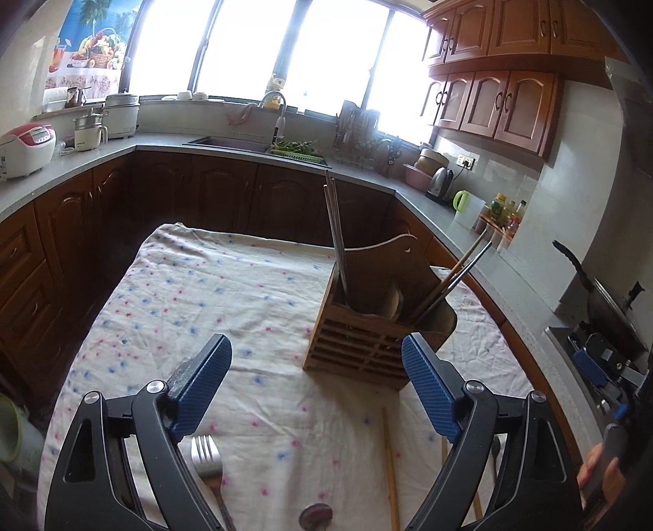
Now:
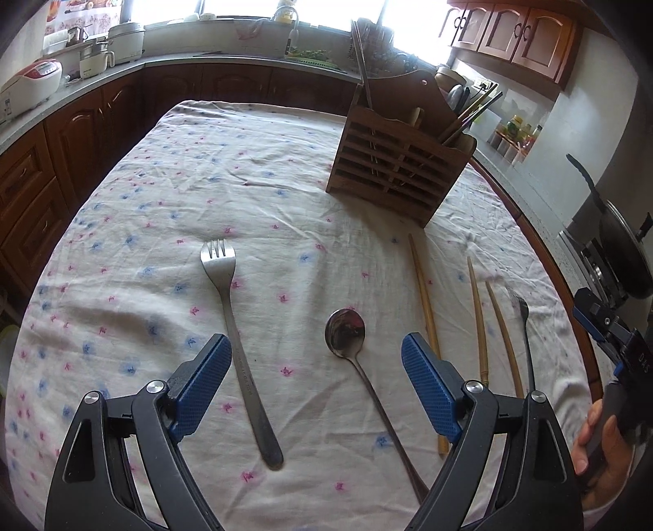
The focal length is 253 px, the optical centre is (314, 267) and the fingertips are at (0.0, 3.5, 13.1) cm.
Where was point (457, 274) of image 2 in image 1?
[427, 435]
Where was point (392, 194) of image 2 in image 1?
[367, 371]
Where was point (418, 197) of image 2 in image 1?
[394, 372]
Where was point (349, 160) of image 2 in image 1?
[324, 348]
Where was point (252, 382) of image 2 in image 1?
out of view
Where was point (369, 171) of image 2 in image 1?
[345, 356]
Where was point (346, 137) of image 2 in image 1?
[321, 330]
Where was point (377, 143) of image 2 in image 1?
[352, 336]
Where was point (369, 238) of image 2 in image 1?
[342, 422]
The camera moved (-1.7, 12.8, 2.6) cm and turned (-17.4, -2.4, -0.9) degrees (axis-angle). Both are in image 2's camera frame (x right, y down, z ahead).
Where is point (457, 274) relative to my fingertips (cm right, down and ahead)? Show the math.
Match in image 1: (427, 435)
Lens distortion: too large to triangulate
Estimated depth: about 27.1 cm
Right of the camera: about 17.4 cm
Down from the camera: about 0.8 cm
Offset = (right, down, depth) - fingertips = (17.4, 0.8, 27.1) - (0.0, 3.5, 13.1) = (17.4, -2.7, 14.0) cm
Would closing now pinch that exact spot? no
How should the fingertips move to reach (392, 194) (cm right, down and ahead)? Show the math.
Match in image 1: (367, 371)
Lens distortion: too large to triangulate
Estimated depth: about 29.0 cm
Right of the camera: about 9.6 cm
Down from the camera: about -9.0 cm
Offset = (right, down, depth) - fingertips = (9.6, -9.0, 29.0) - (0.0, 3.5, 13.1) = (9.6, -12.5, 15.9) cm
Would closing now pinch that exact spot? no
